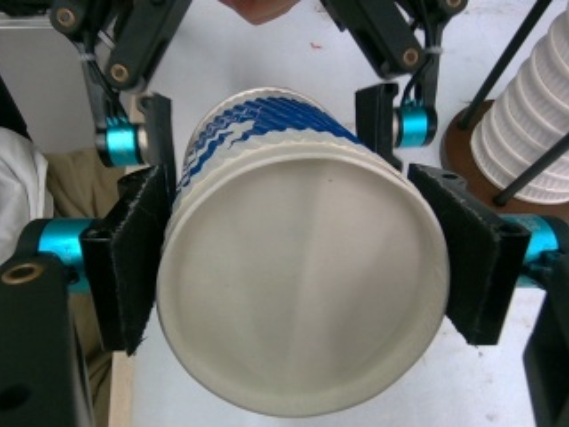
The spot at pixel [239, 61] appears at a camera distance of 331 millimetres.
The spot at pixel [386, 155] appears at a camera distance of 140 millimetres.
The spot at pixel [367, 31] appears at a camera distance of 127 millimetres.
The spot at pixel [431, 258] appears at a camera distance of 80 millimetres.
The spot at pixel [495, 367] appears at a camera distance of 226 millimetres.
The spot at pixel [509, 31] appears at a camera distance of 363 millimetres.
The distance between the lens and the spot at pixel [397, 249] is 79 millimetres.
